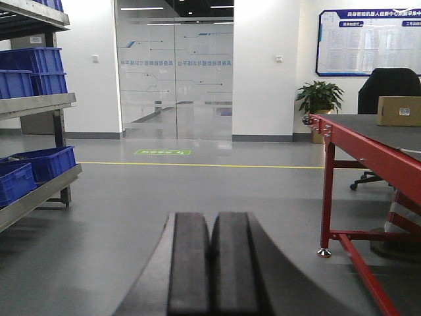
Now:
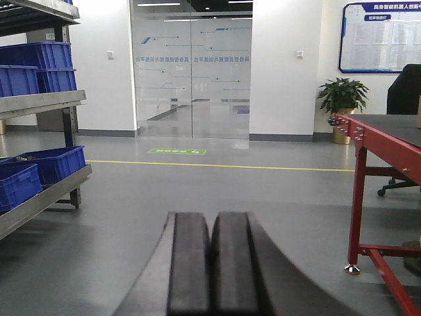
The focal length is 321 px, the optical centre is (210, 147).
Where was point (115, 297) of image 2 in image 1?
[109, 283]
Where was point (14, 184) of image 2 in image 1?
[11, 181]
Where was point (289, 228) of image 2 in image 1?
[269, 219]
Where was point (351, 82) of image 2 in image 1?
[327, 85]
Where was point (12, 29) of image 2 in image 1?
[6, 34]
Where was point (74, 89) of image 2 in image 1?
[65, 92]
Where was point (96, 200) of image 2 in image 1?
[85, 198]
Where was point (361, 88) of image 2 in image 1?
[336, 90]
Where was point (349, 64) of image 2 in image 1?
[326, 68]
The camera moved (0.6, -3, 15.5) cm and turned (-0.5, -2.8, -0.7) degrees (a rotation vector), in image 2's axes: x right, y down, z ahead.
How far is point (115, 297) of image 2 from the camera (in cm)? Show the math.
Match in image 1: (109, 283)
Lens distortion: small
Without the rotation = (109, 283) rotated by (0.5, 2.8, 0.7) degrees = (125, 277)
Disparity in y = 277 − 297 = -20 px
Pixels from centre = 277 − 147 = 130 px
Depth = (focal length × move down − pixels from centre × move ahead) / disparity = (321 × (-3) − 130 × 15.5) / (-20) = (-963 − 2015) / (-20) = -2978 / (-20) = 148.9 cm
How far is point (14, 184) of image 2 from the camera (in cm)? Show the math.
Match in image 1: (11, 181)
Lens distortion: small
Without the rotation = (11, 181) rotated by (0.5, 2.8, 0.7) degrees = (32, 175)
Disparity in x = 32 − 14 = 18 px
Pixels from centre = 32 − 210 = -178 px
Depth = (focal length × move right − pixels from centre × move ahead) / disparity = (321 × 0.6 − (-178) × 15.5) / 18 = (192.6 − (-2759)) / 18 = 2951.6 / 18 = 164.0 cm
